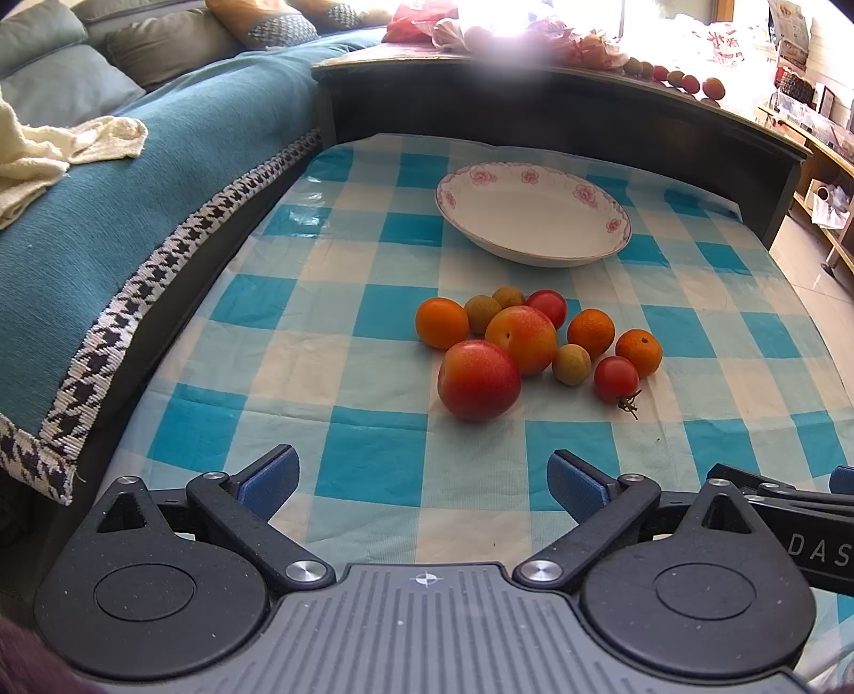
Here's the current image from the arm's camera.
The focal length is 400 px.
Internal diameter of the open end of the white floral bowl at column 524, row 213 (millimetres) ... 179
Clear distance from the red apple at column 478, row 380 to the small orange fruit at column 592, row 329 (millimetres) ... 60
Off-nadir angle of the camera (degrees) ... 41
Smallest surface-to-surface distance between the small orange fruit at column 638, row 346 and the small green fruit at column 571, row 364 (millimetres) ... 26
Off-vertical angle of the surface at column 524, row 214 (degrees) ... 87
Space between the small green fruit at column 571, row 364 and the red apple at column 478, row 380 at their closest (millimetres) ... 36
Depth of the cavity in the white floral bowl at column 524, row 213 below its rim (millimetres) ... 28
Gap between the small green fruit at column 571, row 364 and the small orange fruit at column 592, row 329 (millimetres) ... 10
